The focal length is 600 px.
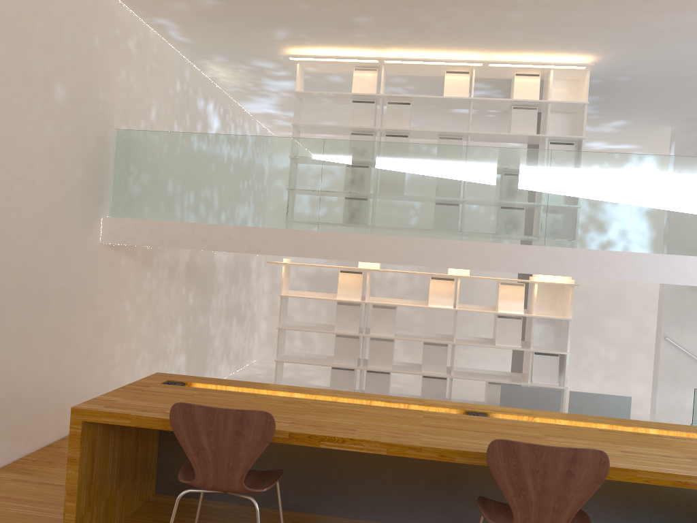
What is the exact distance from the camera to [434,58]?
19.6 ft

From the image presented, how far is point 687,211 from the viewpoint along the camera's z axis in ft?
15.2

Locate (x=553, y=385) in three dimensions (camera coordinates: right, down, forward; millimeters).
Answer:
(1958, 1189, 5778)

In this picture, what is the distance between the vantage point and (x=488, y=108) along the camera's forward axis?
6.16 m

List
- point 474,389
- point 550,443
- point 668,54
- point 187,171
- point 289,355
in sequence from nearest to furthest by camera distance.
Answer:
point 550,443 → point 187,171 → point 668,54 → point 289,355 → point 474,389

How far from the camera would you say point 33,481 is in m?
3.09

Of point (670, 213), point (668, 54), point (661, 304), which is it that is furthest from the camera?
point (661, 304)

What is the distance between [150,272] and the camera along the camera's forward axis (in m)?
6.07

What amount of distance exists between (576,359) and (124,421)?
879 centimetres

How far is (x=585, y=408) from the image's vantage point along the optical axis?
4657 mm

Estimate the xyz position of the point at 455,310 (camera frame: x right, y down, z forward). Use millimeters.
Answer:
(1035, 473, 5864)

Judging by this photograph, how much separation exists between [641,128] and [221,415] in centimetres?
782

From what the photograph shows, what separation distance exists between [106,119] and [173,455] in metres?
3.18

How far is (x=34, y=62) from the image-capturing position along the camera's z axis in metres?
4.10

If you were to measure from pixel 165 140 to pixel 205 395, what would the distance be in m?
3.10

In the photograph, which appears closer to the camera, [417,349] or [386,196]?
[386,196]

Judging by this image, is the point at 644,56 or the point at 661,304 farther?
the point at 661,304

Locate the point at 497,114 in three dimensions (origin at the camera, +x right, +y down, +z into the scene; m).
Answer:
(1.97, -1.94, 7.99)

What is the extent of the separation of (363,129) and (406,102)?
1.69 ft

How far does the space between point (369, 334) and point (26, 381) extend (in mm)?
3090

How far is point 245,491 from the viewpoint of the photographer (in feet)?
7.13

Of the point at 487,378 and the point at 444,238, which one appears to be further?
the point at 487,378

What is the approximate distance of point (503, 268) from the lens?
4.69 m
